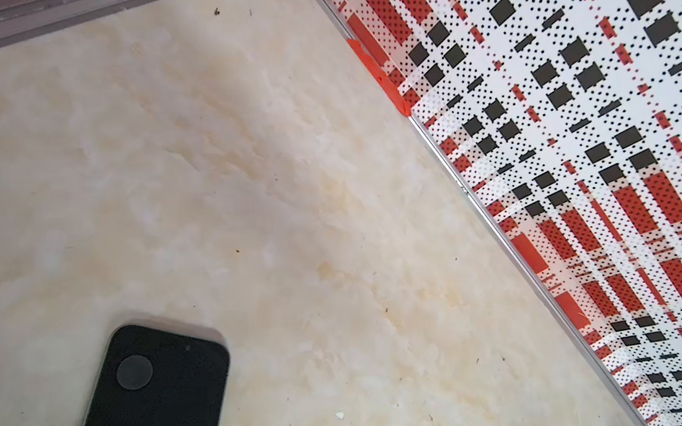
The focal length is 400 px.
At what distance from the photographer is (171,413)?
23.2 cm

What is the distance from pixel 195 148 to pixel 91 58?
8.6 centimetres

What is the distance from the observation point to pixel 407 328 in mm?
376

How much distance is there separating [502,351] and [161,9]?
461mm

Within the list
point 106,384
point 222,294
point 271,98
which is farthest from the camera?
point 271,98

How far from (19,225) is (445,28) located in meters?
0.449

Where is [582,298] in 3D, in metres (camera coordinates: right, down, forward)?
(0.370, 0.123, 0.590)

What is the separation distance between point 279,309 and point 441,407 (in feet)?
0.604

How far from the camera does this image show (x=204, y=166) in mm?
325

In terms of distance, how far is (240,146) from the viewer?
352 millimetres

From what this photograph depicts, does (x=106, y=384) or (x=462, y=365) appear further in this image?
(x=462, y=365)

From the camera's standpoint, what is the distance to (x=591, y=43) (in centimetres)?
42.7

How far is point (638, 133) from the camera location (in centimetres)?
44.4

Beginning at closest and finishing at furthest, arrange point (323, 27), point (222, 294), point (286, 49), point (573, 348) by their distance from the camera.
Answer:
point (222, 294) → point (286, 49) → point (323, 27) → point (573, 348)

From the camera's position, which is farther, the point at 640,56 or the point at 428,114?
the point at 428,114

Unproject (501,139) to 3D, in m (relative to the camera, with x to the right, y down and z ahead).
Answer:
(0.211, -0.087, 0.530)

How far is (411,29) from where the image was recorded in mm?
514

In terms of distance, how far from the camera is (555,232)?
56.0 centimetres

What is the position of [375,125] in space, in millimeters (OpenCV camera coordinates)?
(42, -90, 470)

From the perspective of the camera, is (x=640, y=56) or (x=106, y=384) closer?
(x=106, y=384)

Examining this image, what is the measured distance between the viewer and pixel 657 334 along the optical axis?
0.554 m

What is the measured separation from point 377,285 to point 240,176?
6.01 inches

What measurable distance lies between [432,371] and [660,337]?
1.381 feet
